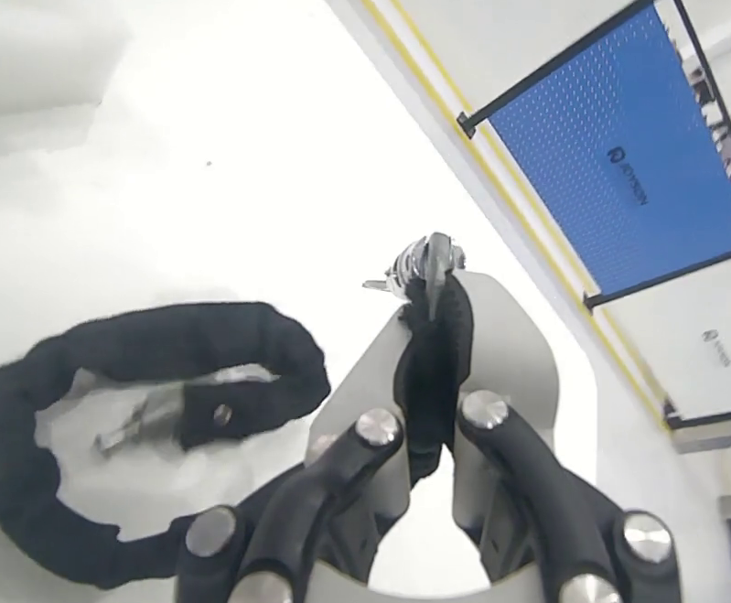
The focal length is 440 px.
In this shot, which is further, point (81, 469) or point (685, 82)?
point (685, 82)

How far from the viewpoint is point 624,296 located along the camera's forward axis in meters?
2.645

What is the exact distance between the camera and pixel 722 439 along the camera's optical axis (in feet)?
8.890

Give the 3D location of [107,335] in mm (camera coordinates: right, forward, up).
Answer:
(-109, 200, -15)

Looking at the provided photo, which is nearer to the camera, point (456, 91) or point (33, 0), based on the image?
point (33, 0)

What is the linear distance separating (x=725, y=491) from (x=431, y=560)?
15.095 ft

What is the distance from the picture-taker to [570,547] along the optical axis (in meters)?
0.060

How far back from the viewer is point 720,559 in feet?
9.520

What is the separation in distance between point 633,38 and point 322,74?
2243 mm

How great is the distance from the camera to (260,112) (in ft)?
1.061

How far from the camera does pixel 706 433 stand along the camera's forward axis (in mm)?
2778

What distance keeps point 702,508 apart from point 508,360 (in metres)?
4.218

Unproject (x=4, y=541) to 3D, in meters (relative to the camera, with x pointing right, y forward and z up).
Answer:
(-0.133, 0.168, -0.088)

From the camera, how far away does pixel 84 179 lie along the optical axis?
231 millimetres

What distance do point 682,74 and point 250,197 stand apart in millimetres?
2443

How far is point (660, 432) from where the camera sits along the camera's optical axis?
290.1 centimetres

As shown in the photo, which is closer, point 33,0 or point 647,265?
point 33,0

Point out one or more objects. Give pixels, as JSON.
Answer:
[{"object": "chain lock", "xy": [31, 479]}]
